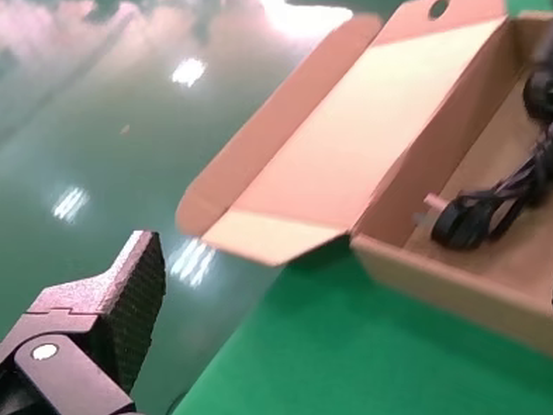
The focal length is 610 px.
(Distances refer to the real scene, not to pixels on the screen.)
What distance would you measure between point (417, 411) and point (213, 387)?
14.7 centimetres

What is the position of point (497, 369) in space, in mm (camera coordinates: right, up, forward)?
(131, -96, 352)

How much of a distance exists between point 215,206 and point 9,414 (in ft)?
1.455

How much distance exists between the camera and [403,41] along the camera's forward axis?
57.8 cm

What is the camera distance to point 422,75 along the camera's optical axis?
1.718 feet

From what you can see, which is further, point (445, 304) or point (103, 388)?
point (445, 304)

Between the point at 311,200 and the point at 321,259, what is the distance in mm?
59

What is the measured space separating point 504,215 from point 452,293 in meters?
0.082

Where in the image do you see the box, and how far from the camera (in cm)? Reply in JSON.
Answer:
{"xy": [470, 283], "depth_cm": 33.2}

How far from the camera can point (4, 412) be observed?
0.340ft

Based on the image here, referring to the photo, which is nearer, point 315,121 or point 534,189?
point 534,189

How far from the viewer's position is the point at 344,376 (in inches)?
15.46

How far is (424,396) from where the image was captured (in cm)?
36.1

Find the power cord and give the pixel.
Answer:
[548, 155]

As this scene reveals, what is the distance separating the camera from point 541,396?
0.332 meters

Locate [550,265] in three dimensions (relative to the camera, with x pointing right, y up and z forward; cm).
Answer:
(17.3, -3.6, 37.3)

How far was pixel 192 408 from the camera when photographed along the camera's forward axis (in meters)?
0.426

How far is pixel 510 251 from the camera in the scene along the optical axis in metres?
0.392

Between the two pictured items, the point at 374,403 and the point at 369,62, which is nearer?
the point at 374,403
